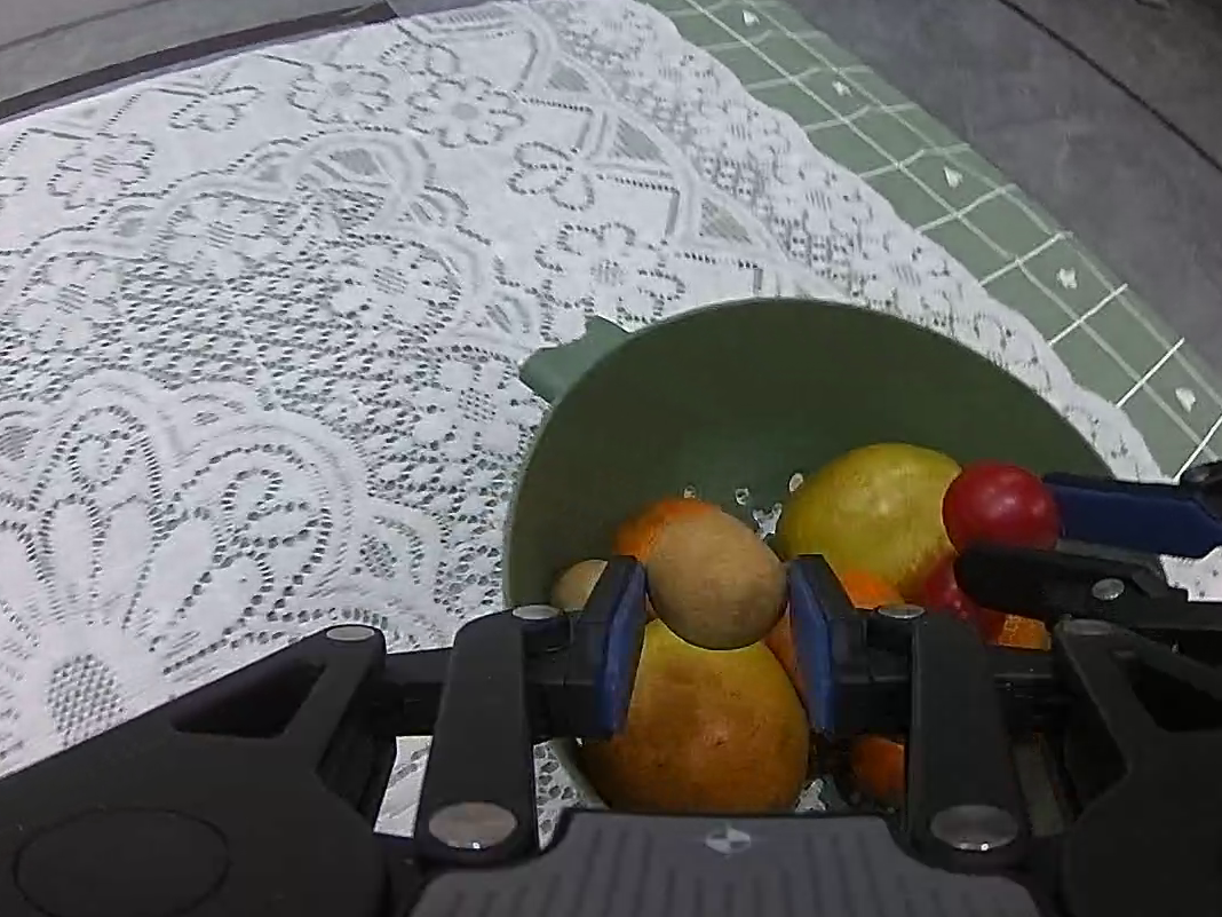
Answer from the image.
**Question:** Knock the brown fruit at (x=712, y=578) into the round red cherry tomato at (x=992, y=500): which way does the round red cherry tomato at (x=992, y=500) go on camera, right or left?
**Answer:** right

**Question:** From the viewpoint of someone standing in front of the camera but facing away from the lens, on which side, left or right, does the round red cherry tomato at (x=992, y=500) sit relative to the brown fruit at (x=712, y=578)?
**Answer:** right

